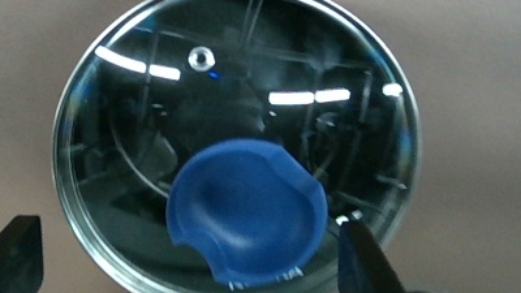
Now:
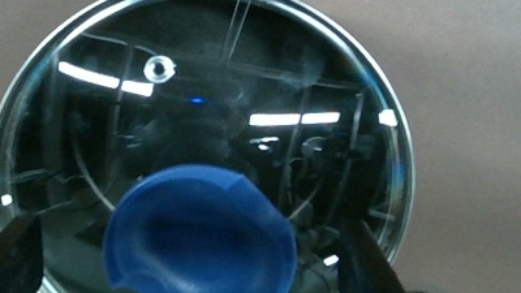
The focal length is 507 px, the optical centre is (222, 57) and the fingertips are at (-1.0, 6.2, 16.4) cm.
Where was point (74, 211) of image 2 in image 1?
[109, 180]
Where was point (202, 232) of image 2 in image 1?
[247, 195]
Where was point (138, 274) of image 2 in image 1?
[194, 231]
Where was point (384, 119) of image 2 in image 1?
[387, 91]
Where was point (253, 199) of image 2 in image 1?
[290, 166]
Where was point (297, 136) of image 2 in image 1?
[312, 112]
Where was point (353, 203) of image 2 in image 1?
[363, 168]
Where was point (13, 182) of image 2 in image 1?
[70, 158]
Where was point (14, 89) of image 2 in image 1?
[74, 79]
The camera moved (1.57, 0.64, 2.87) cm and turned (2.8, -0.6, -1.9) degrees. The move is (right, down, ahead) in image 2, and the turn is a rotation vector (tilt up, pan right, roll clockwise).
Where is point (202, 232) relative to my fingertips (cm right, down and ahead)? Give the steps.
In image 1: (247, 195)
Lens distortion: small
Without the rotation = (247, 195) rotated by (-2.8, 0.6, 1.9) degrees = (248, 223)
Shift in x = 248 - 202 = 46 px
Pixels from centre = 248 - 222 = 26 px
Depth = (focal length · move right - pixels from centre · move ahead) / shift = (507 · 1.57 - 26 · 2.87) / 46 = (795.99 - 74.62) / 46 = 721.37 / 46 = 15.7 cm
Right of the camera = (x - centre x) · depth / focal length = (202 - 222) · 15.7 / 507 = -0.6 cm
Down from the camera = (y - centre y) · depth / focal length = (232 - 57) · 15.7 / 507 = 5.4 cm
From the fingertips = (right, down, depth) - fingertips = (-0.6, 5.4, 15.7) - (-1.0, 6.2, 16.4) = (0.4, -0.8, -0.7) cm
Between the fingers? yes
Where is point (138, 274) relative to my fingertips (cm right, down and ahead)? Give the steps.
In image 1: (194, 231)
Lens distortion: small
Without the rotation = (194, 231) rotated by (-2.8, 0.6, 1.9) degrees = (193, 258)
Shift in x = 193 - 138 = 55 px
Pixels from centre = 193 - 222 = -29 px
Depth = (focal length · move right - pixels from centre · move ahead) / shift = (507 · 1.57 - (-29) · 2.87) / 55 = (795.99 - (-83.23)) / 55 = 879.22 / 55 = 16.0 cm
Right of the camera = (x - centre x) · depth / focal length = (138 - 222) · 16.0 / 507 = -2.7 cm
Down from the camera = (y - centre y) · depth / focal length = (274 - 57) · 16.0 / 507 = 6.8 cm
From the fingertips = (right, down, depth) - fingertips = (-2.7, 6.8, 16.0) - (-1.0, 6.2, 16.4) = (-1.7, 0.6, -0.4) cm
Between the fingers? yes
